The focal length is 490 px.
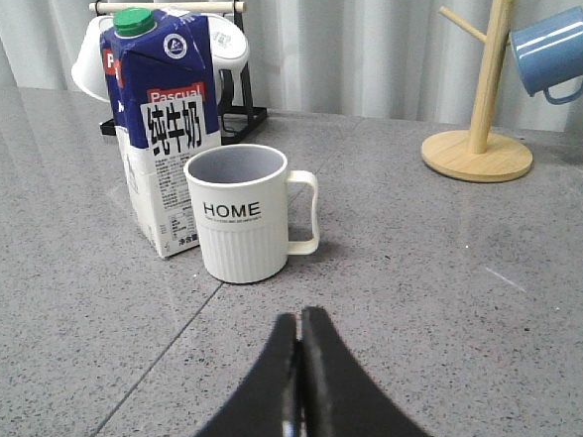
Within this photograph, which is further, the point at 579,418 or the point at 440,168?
the point at 440,168

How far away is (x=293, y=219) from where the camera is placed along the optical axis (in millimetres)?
502

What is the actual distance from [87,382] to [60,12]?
2.572ft

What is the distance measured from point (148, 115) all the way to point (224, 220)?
0.102m

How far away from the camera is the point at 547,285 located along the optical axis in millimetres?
398

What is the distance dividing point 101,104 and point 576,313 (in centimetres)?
76.8

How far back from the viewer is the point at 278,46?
0.776m

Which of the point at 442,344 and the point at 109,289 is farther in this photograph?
the point at 109,289

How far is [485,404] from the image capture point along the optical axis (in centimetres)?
30.5

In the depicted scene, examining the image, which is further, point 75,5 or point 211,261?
point 75,5

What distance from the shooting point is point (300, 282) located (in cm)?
41.4

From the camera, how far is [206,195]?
0.370 metres

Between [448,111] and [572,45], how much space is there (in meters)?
0.273

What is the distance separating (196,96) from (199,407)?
23.7 centimetres

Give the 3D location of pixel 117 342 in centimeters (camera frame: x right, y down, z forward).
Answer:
(-12.8, 9.1, 36.3)

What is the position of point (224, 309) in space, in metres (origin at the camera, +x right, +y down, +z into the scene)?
(-0.053, 0.072, 0.389)

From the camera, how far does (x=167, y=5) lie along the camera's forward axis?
66.1cm

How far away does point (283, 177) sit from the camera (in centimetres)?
38.1

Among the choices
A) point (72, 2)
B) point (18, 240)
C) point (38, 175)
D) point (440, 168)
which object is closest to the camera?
point (18, 240)

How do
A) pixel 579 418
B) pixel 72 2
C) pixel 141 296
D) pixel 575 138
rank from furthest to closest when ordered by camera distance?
pixel 72 2 > pixel 575 138 > pixel 141 296 > pixel 579 418

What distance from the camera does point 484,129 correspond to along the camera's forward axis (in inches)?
22.76

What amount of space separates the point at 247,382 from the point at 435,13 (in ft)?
2.355

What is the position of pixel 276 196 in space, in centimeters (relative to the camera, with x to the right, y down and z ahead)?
(-1.2, -1.7, 38.2)
